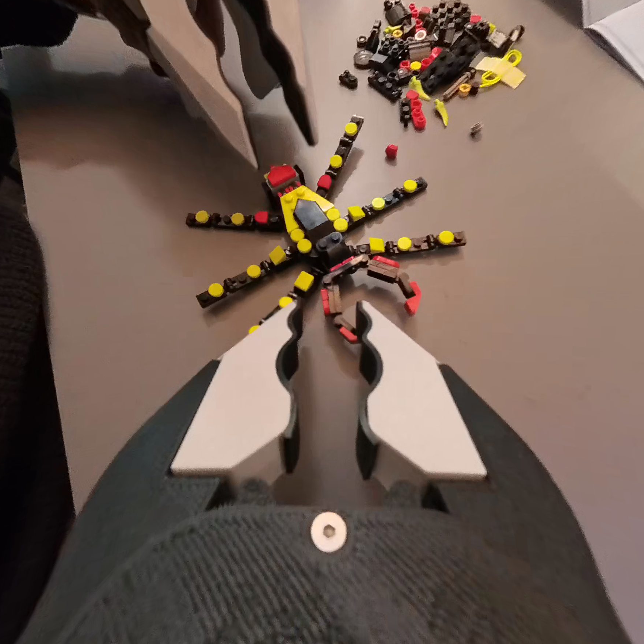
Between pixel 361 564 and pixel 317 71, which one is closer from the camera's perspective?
pixel 361 564

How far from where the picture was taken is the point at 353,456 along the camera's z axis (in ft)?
0.493

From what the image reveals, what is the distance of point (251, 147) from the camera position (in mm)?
154

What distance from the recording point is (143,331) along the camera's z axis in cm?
18.3

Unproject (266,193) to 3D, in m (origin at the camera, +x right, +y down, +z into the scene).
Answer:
(-0.035, -0.082, 0.193)

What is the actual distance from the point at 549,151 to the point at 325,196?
0.153 meters

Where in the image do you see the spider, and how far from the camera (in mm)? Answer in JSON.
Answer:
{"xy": [310, 221], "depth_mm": 168}

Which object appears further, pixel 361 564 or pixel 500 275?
pixel 500 275

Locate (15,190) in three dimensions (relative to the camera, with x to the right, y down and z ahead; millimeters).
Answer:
(-1097, -469, 1109)

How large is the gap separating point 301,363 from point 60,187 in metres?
0.222

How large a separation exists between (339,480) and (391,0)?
1.208 feet

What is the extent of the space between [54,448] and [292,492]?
0.142 m

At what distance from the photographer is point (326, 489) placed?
14.7cm

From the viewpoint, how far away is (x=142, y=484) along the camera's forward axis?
0.061 m

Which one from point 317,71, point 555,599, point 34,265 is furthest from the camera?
point 317,71

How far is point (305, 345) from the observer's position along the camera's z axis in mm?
171

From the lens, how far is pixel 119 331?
0.604ft

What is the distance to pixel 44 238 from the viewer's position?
21.0 cm
